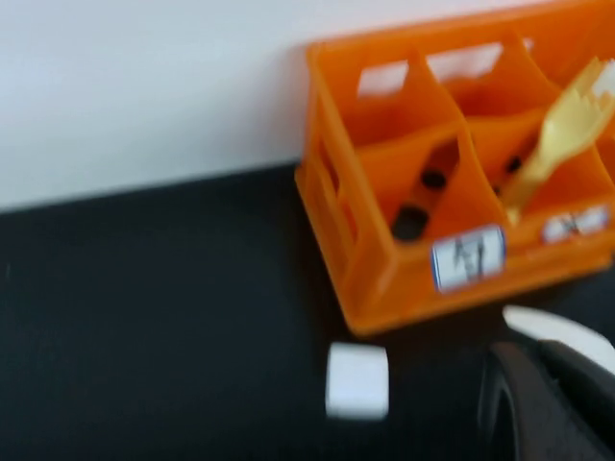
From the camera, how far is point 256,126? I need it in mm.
Close to 435 mm.

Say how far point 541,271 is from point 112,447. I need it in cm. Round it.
Best guess: 31 cm.

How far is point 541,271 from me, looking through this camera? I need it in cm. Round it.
The depth is 41 cm.

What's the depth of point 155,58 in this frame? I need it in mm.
Depth: 357 mm.

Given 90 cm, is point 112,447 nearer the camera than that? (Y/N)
Y

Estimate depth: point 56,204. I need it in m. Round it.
Around 0.44 m.

